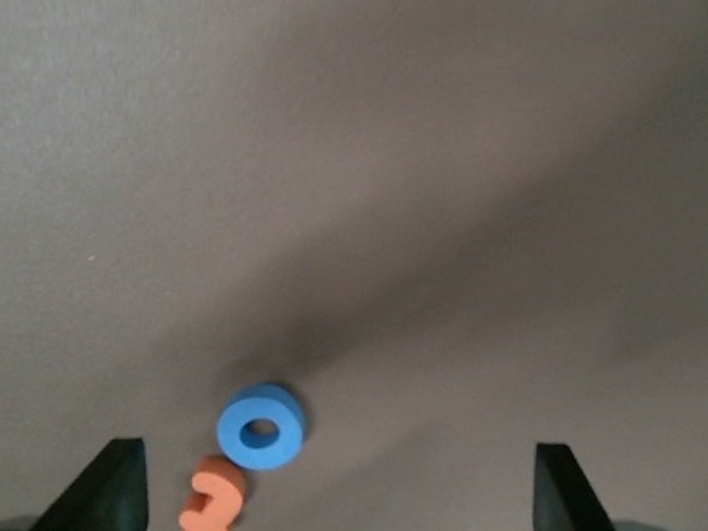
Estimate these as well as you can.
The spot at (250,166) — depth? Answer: about 181 mm
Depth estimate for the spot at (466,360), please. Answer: about 202 mm
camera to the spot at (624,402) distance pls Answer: about 207 mm
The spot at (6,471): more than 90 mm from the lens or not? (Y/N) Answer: Y
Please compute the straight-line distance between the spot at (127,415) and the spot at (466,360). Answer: about 103 mm
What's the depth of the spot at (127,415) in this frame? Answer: about 209 mm
